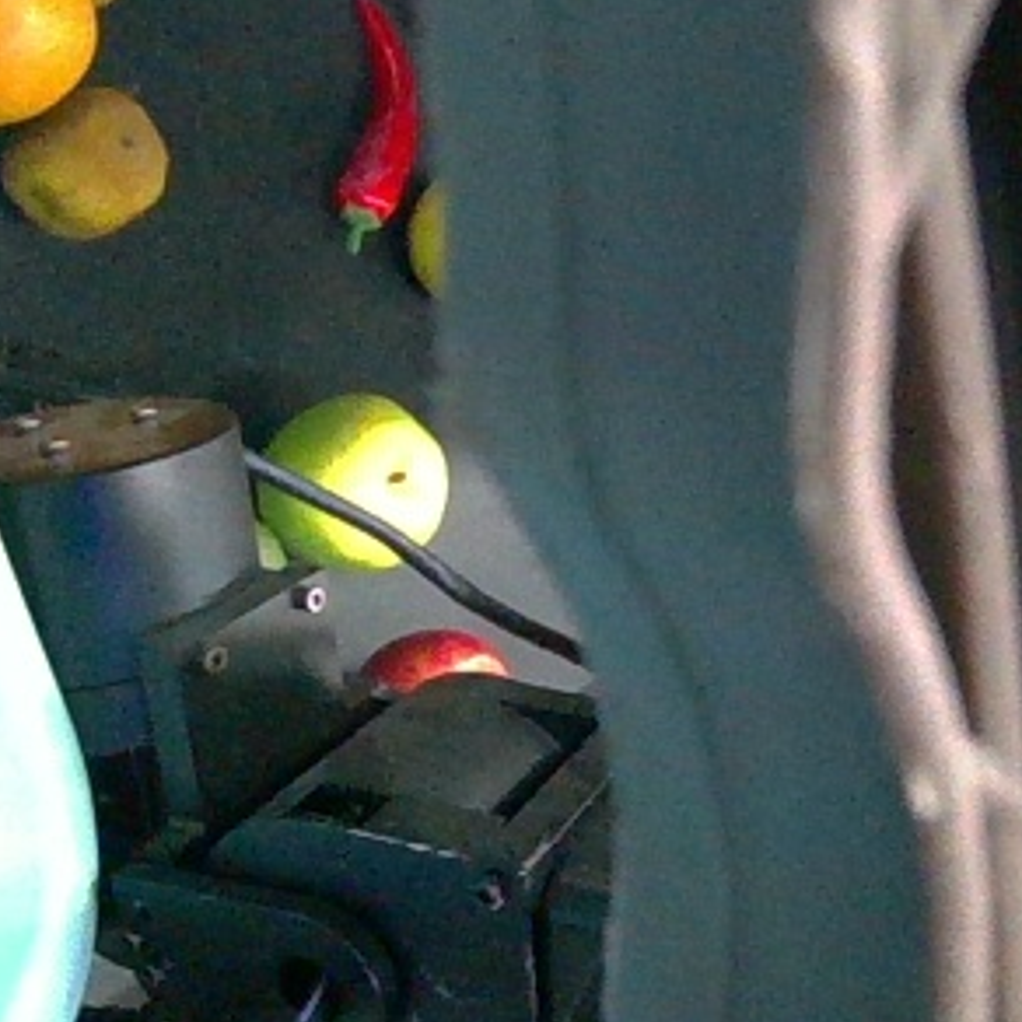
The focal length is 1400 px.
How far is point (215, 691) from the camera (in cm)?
22.3
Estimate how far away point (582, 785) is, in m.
0.229
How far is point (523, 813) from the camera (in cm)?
21.9
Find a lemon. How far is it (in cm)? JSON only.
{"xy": [82, 169], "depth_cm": 52.3}
